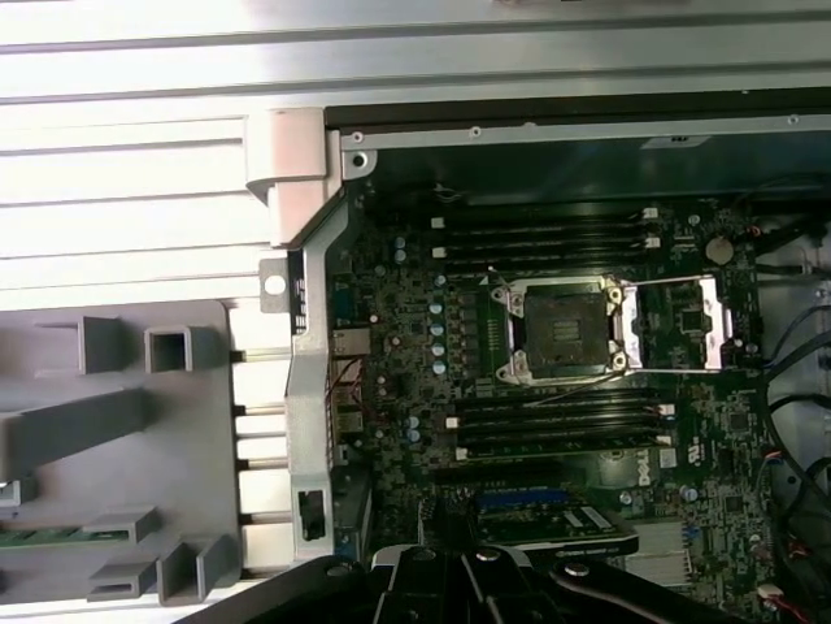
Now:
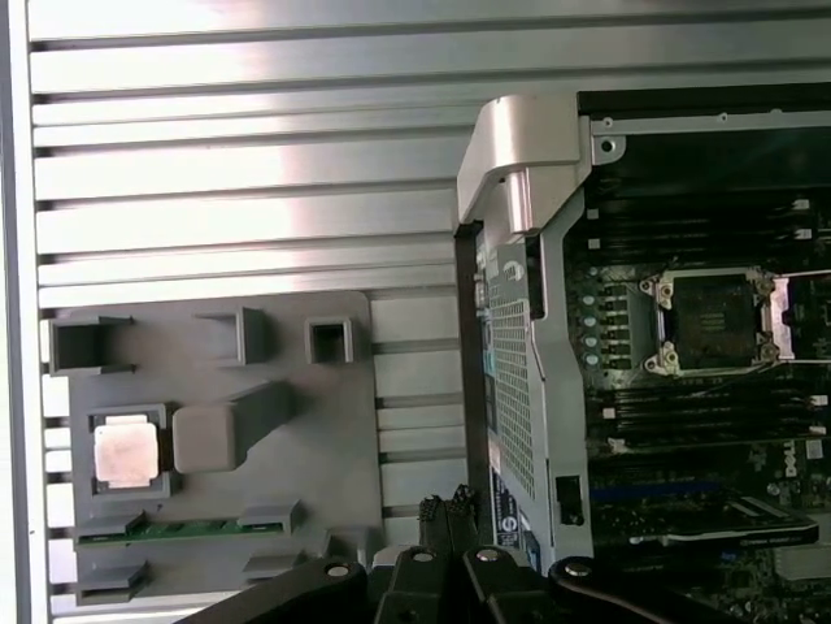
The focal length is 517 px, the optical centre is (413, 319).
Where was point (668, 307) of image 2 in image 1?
[520, 315]
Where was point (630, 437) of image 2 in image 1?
[473, 446]
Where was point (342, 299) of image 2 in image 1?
[199, 308]
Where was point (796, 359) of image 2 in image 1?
[646, 368]
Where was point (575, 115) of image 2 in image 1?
[322, 129]
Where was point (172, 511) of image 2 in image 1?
[25, 519]
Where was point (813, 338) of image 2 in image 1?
[668, 347]
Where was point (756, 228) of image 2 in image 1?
[610, 236]
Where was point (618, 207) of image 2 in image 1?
[468, 215]
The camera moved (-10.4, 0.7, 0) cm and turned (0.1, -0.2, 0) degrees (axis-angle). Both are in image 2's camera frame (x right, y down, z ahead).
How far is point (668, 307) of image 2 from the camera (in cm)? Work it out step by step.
In image 1: (520, 315)
Lens distortion: small
With the camera's turn undone = (520, 315) rotated by (-0.1, 0.2, 0) degrees = (522, 316)
Disparity in x = 522 - 668 = -146 px
Pixels from centre = 522 - 413 = 109 px
Depth = (focal length × move right - pixels from centre × move ahead) / disparity = (517 × (-10.4) - 109 × 0) / (-146) = (-5376.8 - 0) / (-146) = -5376.8 / (-146) = 36.8 cm
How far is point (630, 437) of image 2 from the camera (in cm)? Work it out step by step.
In image 1: (473, 446)
Lens distortion: small
With the camera's turn undone = (473, 446) rotated by (-0.1, 0.2, 0) degrees = (475, 447)
Disparity in x = 475 - 630 = -155 px
Pixels from centre = 475 - 413 = 62 px
Depth = (focal length × move right - pixels from centre × move ahead) / disparity = (517 × (-10.4) - 62 × 0) / (-155) = (-5376.8 - 0) / (-155) = -5376.8 / (-155) = 34.7 cm
